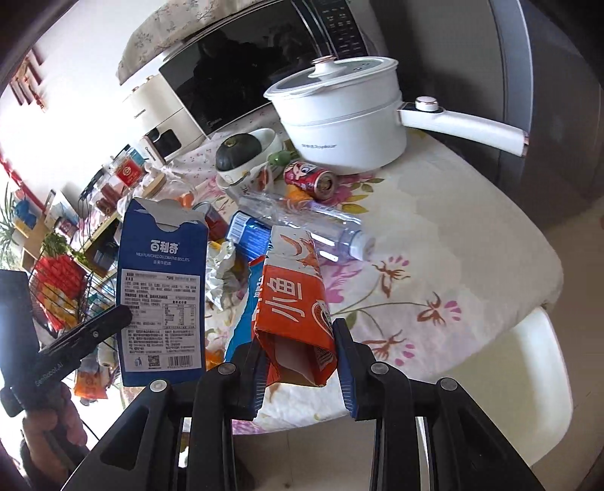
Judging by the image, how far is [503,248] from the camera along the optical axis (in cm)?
21.0

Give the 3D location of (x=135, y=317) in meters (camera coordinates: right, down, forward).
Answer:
(-0.147, 0.045, 0.162)

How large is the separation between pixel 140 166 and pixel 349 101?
779mm

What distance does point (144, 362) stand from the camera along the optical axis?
0.528 feet

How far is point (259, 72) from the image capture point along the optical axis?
1.268ft

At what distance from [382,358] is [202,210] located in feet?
1.111

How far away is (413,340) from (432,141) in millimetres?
382

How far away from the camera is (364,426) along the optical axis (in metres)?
0.417

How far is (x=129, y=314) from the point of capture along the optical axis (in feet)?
0.511

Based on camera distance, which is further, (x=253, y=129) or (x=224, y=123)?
(x=253, y=129)

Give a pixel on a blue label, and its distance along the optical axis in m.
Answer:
[250,237], 0.312 m

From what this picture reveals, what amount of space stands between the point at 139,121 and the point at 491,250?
858mm

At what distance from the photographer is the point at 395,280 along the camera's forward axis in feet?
0.834

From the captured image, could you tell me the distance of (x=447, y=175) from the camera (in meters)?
0.305

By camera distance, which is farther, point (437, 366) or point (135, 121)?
point (135, 121)

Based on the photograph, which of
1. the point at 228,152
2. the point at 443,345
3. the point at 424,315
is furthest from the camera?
the point at 228,152

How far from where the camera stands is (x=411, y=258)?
0.260 m

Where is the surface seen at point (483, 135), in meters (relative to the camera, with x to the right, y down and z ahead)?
(0.248, -0.179, 0.209)
